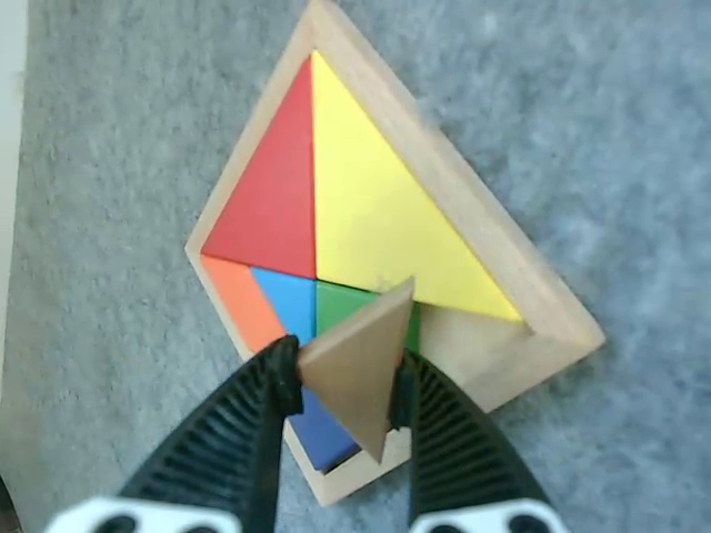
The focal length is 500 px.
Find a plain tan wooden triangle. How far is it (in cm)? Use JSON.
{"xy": [349, 363], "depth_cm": 11.4}
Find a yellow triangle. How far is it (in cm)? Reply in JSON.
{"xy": [383, 233], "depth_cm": 14.0}
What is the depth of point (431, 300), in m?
0.13
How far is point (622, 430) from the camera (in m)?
0.11
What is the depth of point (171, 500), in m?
0.08
